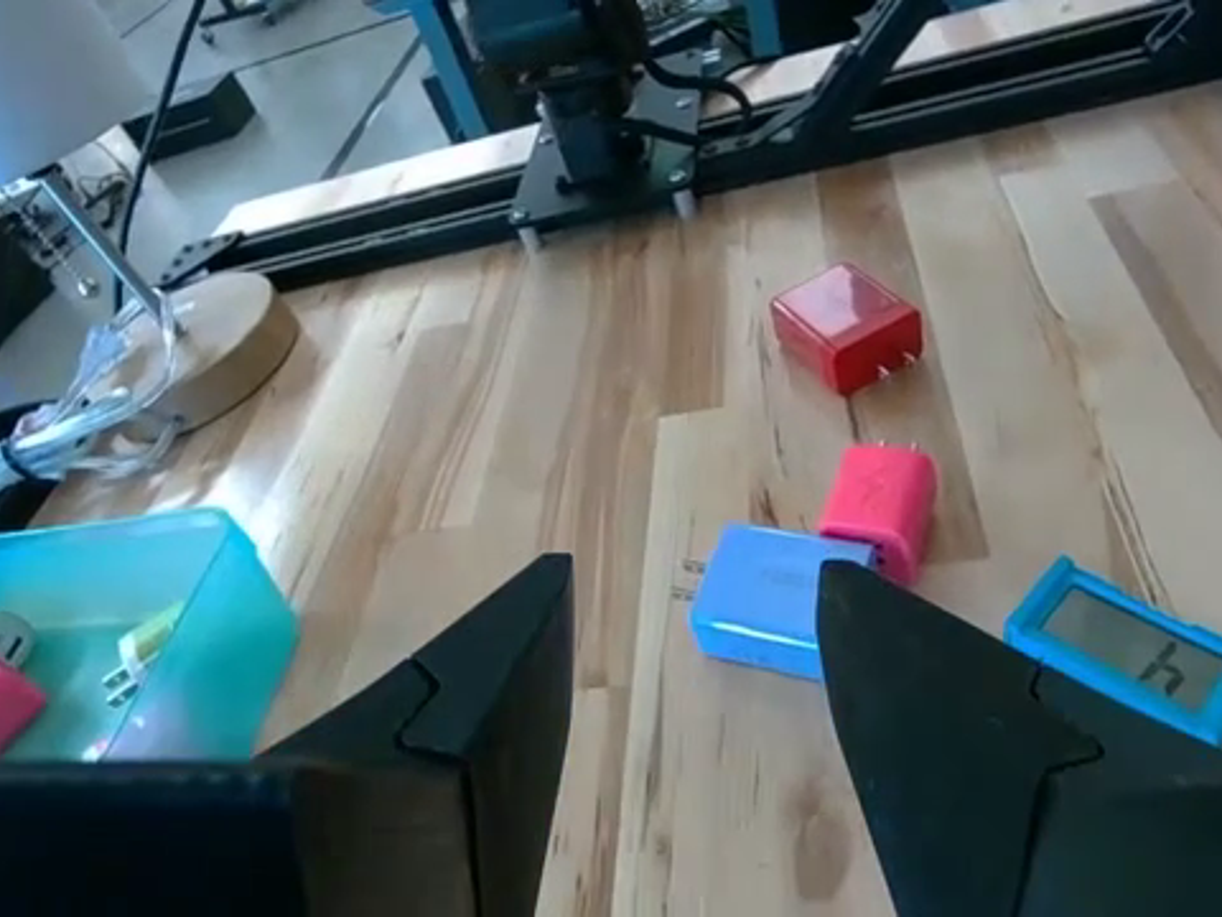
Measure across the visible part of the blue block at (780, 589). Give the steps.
Actual size ~ 4.8 cm
Endpoints: (763, 666), (793, 534)
Size in the image = sqrt((793 - 763)**2 + (666 - 534)**2) = 135 px
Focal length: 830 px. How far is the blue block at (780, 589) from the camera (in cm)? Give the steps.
Distance from the camera = focal length * actual size / size in the image = 830 * 4.8 / 135 = 29.5 cm
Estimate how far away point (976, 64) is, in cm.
51.0
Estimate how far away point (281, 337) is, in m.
0.546
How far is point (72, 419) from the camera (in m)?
0.489
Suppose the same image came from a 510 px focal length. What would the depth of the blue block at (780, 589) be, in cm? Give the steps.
Distance from the camera = focal length * actual size / size in the image = 510 * 4.8 / 135 = 18.1 cm
